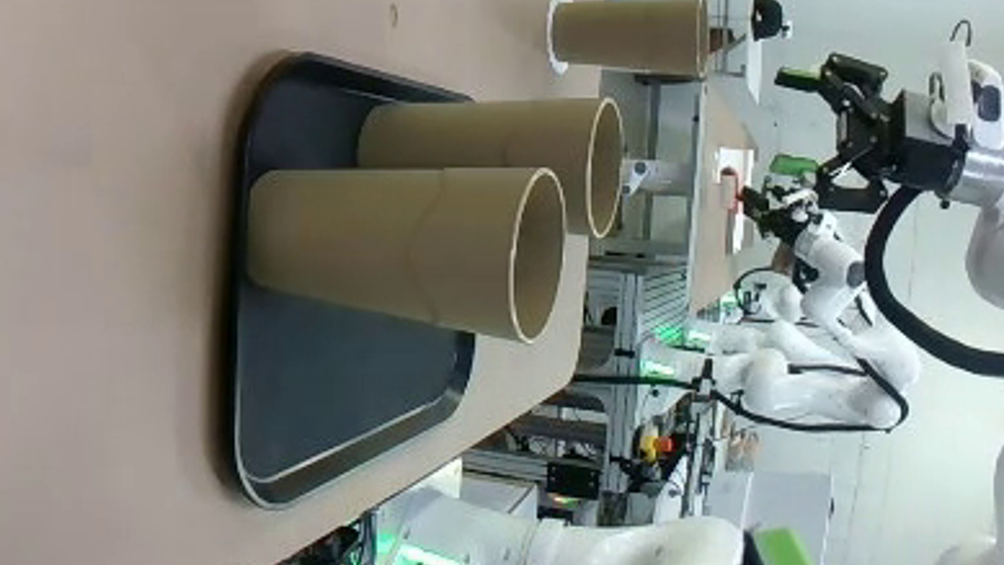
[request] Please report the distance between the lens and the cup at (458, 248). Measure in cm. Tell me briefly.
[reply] Seen from the camera, the cup at (458, 248) lies at a depth of 42.7 cm.
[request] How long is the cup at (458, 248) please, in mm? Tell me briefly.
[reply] The longest side of the cup at (458, 248) is approximately 168 mm.
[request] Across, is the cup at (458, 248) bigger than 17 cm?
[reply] no
